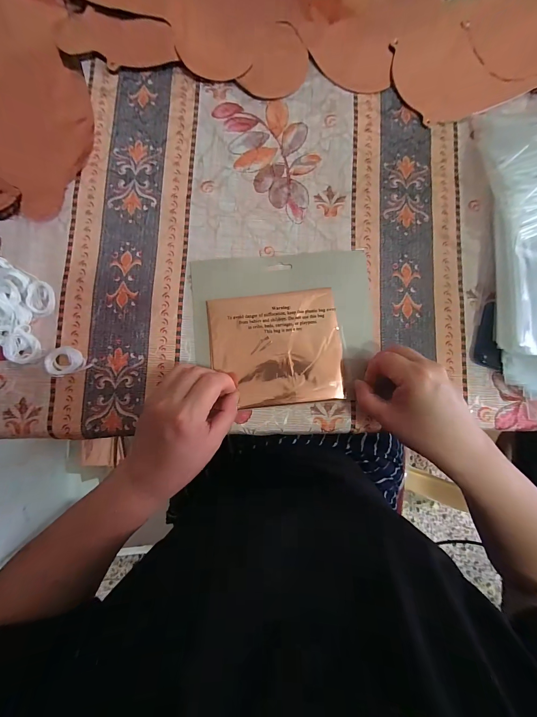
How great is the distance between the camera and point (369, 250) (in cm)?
32.0

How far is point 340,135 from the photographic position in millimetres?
332

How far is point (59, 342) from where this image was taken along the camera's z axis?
293 millimetres

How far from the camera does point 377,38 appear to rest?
33.8 centimetres

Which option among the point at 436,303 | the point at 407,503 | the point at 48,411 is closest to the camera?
the point at 48,411

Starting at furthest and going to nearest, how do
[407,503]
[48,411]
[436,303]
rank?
[407,503] > [436,303] > [48,411]

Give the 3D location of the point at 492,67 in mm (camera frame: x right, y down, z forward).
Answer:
(279, -361, 347)

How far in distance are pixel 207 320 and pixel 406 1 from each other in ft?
1.504

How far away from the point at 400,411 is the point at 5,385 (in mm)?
387

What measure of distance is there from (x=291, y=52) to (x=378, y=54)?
10.6 centimetres

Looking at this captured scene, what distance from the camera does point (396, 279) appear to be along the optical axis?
31.8cm

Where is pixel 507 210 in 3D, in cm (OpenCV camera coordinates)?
(25.6, -15.8, 29.9)

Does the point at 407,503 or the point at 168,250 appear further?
the point at 407,503

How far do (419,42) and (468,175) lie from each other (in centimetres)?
17.2

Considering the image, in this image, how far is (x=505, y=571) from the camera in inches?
11.09

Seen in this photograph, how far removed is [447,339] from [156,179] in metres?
0.375

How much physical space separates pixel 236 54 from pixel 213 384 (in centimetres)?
39.4

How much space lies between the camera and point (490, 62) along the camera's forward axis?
1.138 ft

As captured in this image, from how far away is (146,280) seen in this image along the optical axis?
30.6 centimetres

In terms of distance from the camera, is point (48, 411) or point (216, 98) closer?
point (48, 411)

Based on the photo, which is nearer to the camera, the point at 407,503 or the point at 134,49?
the point at 134,49

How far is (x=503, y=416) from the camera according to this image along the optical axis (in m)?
0.305

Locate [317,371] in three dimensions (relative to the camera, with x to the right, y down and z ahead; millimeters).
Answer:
(53, 14, 299)
